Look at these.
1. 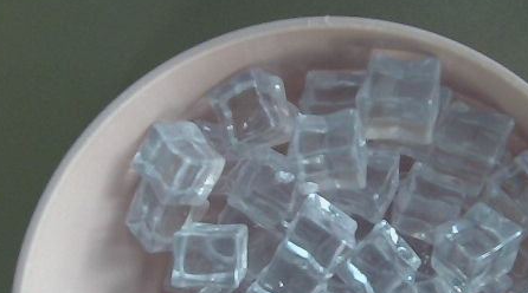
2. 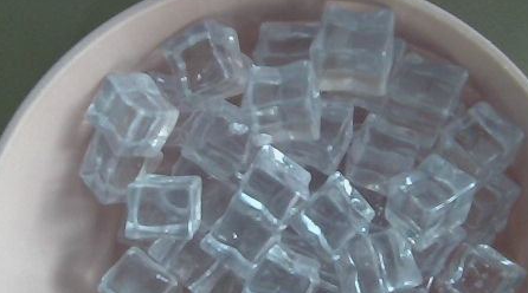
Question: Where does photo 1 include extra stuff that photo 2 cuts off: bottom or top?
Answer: top

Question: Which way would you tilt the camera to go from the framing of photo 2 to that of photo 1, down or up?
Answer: up

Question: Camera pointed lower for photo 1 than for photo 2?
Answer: no

